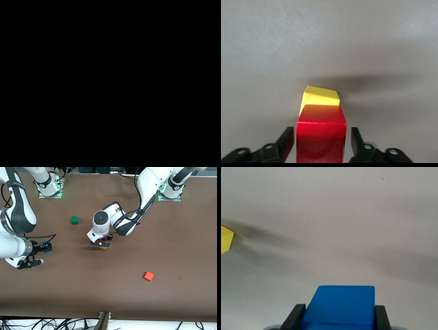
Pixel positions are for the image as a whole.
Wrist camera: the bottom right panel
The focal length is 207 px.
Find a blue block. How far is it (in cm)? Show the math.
Pixel: (339, 318)
Edge pixels: (302, 327), (374, 327)
Apparent size = 374 - 302 = 72 px
Real size ~ 4.7 cm
Distance from the camera = focal length * real size / apparent size = 207 * 4.7 / 72 = 13.5 cm
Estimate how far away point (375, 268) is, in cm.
41.7
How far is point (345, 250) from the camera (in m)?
0.412
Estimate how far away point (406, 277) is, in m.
0.413
